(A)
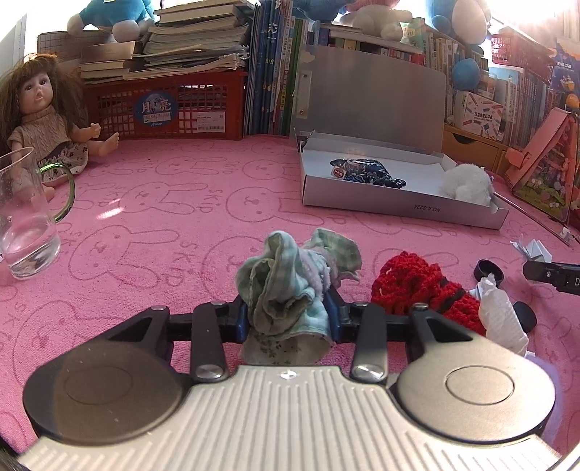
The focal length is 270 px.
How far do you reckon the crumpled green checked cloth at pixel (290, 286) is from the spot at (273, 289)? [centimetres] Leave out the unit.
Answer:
0.7
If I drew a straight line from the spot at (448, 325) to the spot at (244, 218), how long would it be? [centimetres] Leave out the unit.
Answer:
21.9
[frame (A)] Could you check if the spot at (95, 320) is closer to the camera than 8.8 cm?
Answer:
No
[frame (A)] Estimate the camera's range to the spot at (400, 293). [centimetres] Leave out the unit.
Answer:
15.3
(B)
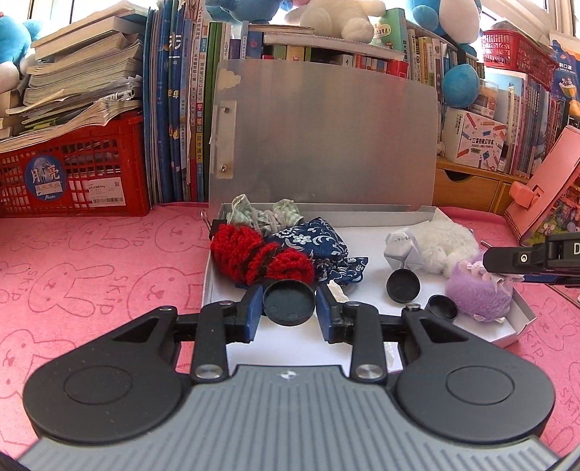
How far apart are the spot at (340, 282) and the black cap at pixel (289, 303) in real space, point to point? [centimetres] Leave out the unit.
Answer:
8.6
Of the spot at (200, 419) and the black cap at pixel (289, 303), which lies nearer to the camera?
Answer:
spot at (200, 419)
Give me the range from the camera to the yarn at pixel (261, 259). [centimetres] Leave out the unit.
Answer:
21.7
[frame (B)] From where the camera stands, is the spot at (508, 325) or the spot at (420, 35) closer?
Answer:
spot at (508, 325)
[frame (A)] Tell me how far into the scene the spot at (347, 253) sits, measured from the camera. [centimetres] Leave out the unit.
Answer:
14.9
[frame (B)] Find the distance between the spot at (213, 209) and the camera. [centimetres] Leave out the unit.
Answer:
33.3
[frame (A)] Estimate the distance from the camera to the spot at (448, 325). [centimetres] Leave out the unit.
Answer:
8.1
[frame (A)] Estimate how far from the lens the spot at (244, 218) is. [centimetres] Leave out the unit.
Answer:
26.9
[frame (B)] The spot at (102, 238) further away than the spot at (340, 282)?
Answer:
Yes
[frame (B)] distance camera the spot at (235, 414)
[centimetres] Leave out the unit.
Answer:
4.5
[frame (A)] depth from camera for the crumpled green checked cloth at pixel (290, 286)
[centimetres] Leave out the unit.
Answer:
10.8
